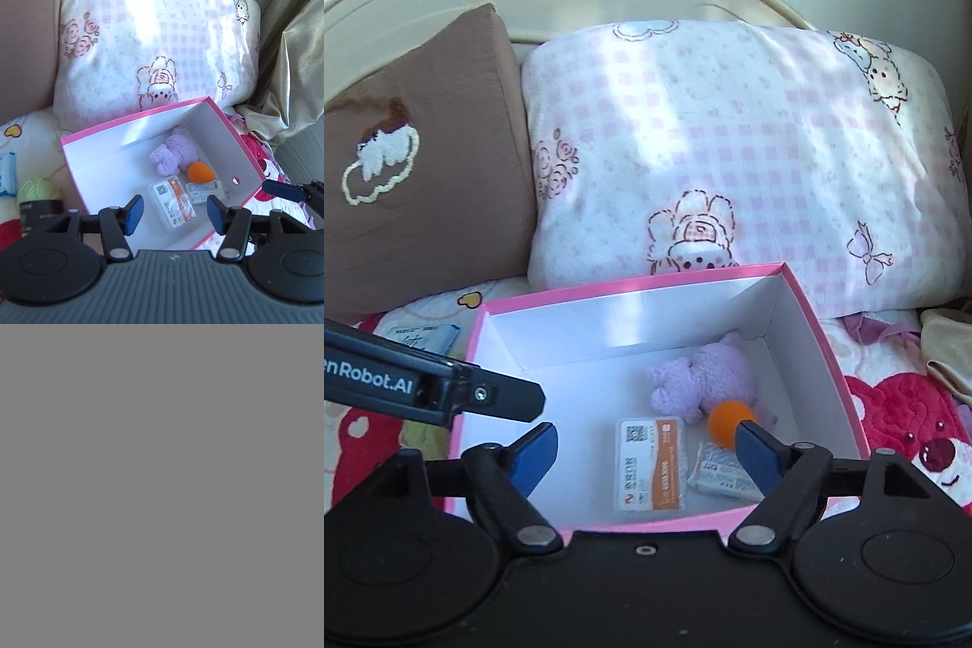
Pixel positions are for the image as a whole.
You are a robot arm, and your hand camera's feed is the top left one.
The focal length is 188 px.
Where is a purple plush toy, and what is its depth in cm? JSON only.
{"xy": [174, 155], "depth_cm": 34.7}
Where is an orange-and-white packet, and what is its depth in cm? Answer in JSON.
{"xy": [174, 204], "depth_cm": 30.6}
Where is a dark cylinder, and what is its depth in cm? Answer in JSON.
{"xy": [38, 211], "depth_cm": 18.7}
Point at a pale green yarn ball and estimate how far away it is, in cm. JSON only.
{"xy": [38, 186], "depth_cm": 20.0}
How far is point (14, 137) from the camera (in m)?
0.262
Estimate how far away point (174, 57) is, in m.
0.350
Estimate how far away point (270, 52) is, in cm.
63.1
